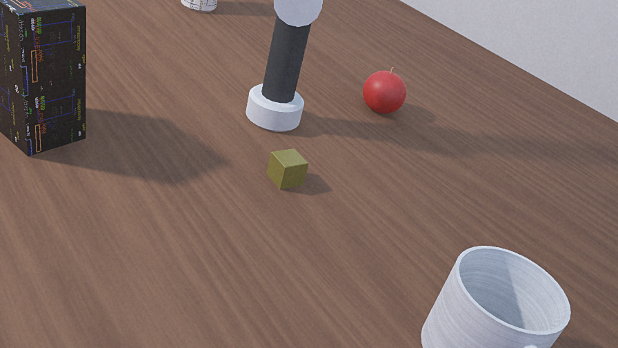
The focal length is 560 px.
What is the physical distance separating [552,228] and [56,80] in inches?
22.18

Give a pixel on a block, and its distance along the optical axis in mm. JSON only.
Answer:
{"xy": [287, 168], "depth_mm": 586}

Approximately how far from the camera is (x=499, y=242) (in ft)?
2.011

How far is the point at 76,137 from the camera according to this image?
58.4cm

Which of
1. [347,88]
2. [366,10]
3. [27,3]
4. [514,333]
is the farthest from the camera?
[366,10]

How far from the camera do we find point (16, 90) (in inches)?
20.35

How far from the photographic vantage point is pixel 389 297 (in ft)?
1.653

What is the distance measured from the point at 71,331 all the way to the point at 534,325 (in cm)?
36.4

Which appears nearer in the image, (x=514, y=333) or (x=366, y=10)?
(x=514, y=333)

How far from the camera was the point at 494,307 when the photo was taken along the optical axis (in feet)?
1.627

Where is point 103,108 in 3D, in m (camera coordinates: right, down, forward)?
(-0.238, -0.076, 0.651)

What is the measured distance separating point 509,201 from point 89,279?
0.488 m

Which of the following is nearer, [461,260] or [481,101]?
[461,260]

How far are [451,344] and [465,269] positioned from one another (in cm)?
6.9

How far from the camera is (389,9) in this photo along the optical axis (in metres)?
1.239

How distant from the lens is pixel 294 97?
70.6cm

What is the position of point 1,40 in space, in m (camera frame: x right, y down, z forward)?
(-0.277, -0.120, 0.504)

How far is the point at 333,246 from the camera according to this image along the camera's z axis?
54.5 cm
